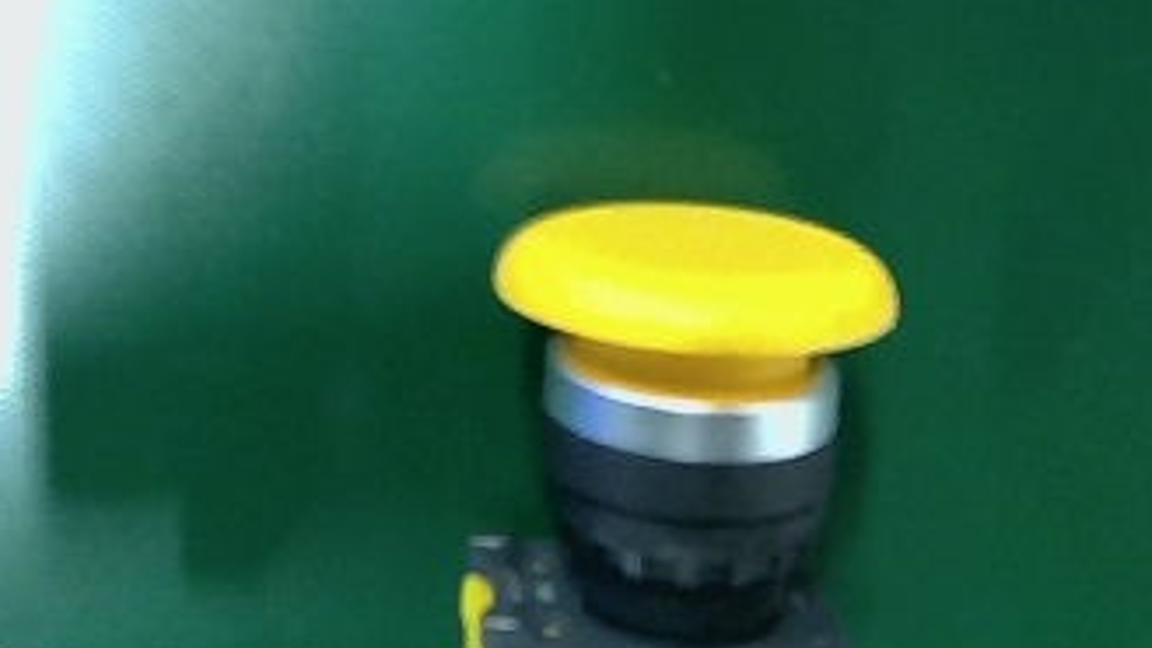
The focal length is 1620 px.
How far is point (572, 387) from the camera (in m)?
0.17
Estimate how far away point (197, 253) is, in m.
0.18
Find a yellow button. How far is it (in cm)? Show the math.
Position in the image: (628, 274)
Opposite edges: (499, 263), (893, 296)
Apparent size = sqrt((893 - 499)^2 + (296 - 263)^2) = 395 px
Physical size: about 4.2 cm
Depth = focal length * physical size / apparent size = 1620 * 4.2 / 395 = 17.2 cm
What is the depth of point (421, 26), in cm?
17.6
